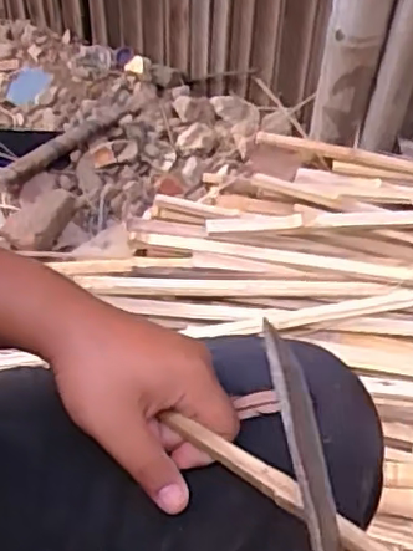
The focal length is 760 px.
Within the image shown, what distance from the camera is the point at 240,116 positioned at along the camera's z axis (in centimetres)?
119.8

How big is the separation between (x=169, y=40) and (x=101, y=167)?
9.53 inches

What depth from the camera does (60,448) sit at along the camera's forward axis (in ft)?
1.578

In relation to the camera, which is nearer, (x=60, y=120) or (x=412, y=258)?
(x=412, y=258)

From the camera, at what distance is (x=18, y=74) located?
1.221 m

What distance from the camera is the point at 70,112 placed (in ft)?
3.910

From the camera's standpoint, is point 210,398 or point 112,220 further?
point 112,220

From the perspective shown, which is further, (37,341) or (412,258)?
(412,258)

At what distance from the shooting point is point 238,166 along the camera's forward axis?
113.1 cm

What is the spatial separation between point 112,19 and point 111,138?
20.8 cm

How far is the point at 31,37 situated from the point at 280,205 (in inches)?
21.20

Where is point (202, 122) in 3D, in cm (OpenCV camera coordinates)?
(-0.8, -23.5, 118.2)

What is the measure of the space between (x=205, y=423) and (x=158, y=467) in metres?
0.040

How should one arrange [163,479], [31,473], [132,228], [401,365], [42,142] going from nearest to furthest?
[163,479], [31,473], [401,365], [132,228], [42,142]

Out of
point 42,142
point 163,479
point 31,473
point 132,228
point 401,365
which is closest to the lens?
point 163,479

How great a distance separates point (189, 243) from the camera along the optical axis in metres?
1.007

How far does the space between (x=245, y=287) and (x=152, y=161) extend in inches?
11.76

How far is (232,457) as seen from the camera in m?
0.431

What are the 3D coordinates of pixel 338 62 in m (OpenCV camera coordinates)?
(0.174, -0.282, 1.035)

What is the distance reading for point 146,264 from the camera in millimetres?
1011

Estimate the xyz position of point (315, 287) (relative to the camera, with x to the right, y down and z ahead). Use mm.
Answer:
(135, 16, 966)

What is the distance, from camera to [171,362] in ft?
1.443

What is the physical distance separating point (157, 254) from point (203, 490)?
0.592 meters
